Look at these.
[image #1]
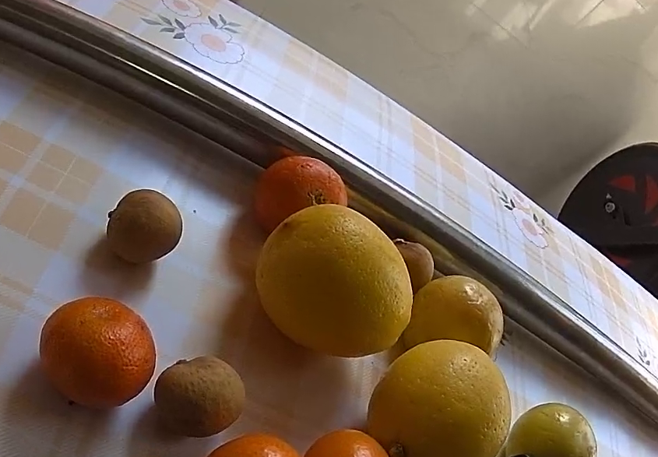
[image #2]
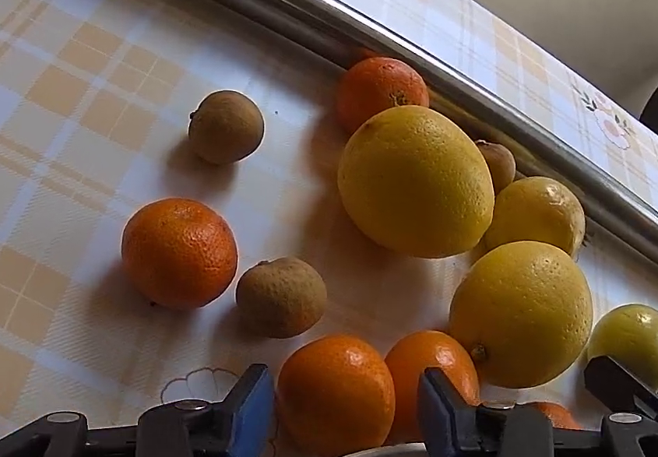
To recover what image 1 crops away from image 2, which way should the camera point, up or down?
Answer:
down
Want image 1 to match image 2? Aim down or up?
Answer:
down
